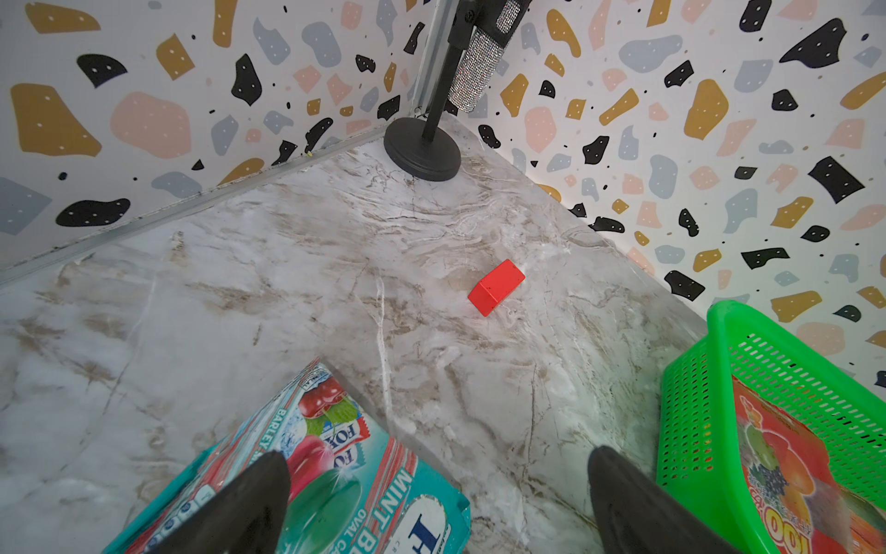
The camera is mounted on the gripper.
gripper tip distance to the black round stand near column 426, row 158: 14.7 in
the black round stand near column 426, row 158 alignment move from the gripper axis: 0.6 in left and 1.8 in up
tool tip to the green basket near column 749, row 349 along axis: 8.3 in
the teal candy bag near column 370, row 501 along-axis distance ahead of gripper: 2.0 in
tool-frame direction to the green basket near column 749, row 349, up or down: down
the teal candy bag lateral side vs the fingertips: left
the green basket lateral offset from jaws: 13.3 in right
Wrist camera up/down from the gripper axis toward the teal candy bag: down
